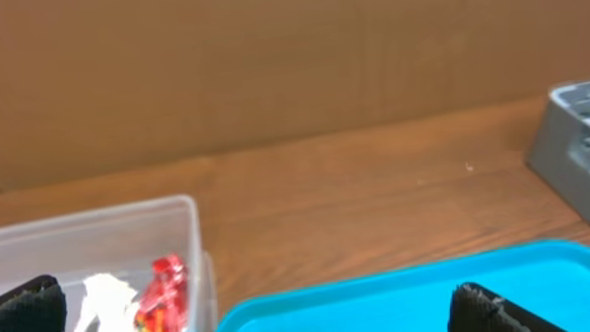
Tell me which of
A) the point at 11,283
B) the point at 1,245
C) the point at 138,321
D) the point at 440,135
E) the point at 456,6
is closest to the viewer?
the point at 138,321

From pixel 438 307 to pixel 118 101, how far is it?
1.675 feet

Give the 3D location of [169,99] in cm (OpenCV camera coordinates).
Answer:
(-19.4, -10.3, 60.9)

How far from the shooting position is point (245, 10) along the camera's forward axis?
54.7cm

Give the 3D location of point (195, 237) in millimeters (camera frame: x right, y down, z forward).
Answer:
(-98, 70, 392)

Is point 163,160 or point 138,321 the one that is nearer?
point 138,321

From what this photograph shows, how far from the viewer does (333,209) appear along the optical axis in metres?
0.552

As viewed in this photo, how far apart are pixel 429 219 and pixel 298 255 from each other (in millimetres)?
171

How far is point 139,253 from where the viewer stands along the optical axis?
475 mm

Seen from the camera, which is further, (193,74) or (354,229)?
(193,74)

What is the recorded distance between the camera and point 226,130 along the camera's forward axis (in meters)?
0.658

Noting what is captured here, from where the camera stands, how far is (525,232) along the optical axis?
0.494 metres

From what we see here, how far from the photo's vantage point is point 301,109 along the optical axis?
0.655 metres

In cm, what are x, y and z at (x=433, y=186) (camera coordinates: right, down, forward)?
(18.5, 2.7, 56.6)

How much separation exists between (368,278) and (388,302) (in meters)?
0.030

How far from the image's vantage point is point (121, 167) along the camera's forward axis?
2.206 ft

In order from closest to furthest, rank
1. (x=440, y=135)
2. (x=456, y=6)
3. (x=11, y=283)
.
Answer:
(x=11, y=283)
(x=456, y=6)
(x=440, y=135)

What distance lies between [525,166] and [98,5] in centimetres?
61.7

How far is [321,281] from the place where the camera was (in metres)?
0.465

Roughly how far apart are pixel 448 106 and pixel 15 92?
2.240 feet

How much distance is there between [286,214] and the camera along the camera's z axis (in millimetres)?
553

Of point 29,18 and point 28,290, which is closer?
point 28,290

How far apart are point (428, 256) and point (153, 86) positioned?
1.448 feet
